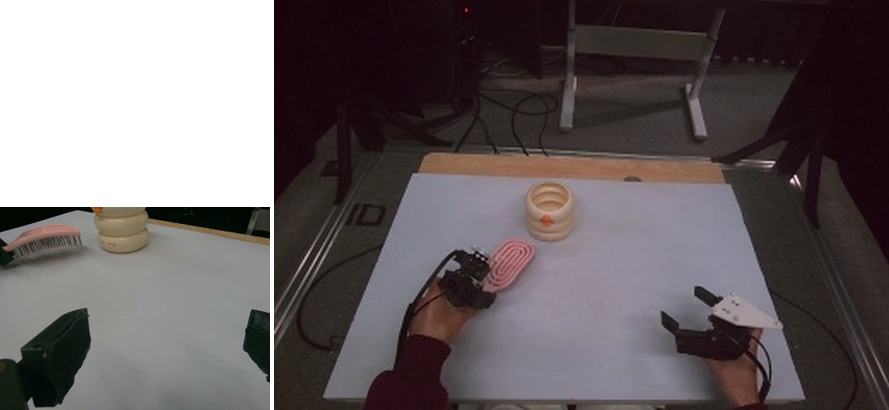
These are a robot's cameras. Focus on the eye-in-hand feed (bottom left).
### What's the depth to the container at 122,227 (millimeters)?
319

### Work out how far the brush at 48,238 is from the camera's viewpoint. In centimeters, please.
33.0

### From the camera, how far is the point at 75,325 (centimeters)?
7.9

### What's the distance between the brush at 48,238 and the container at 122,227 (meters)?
0.131

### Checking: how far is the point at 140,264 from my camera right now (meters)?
0.317

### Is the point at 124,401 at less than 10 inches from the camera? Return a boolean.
true

